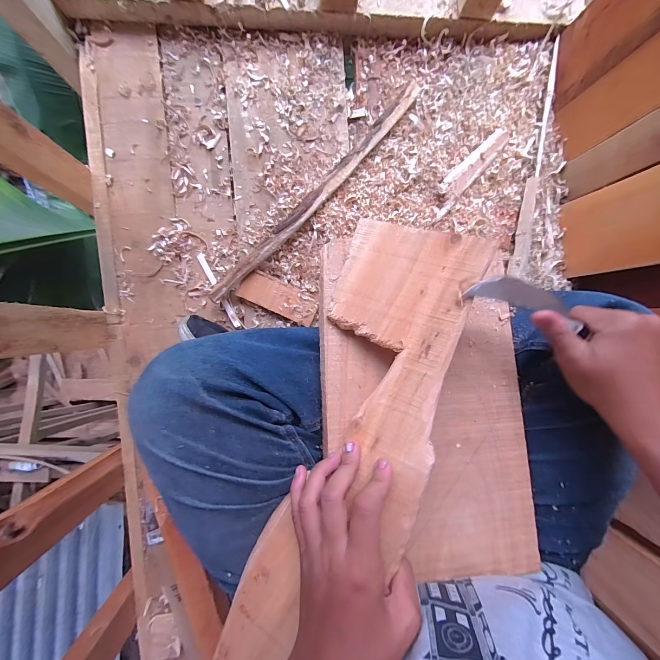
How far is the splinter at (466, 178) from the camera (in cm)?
47.4
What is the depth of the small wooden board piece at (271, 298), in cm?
45.0
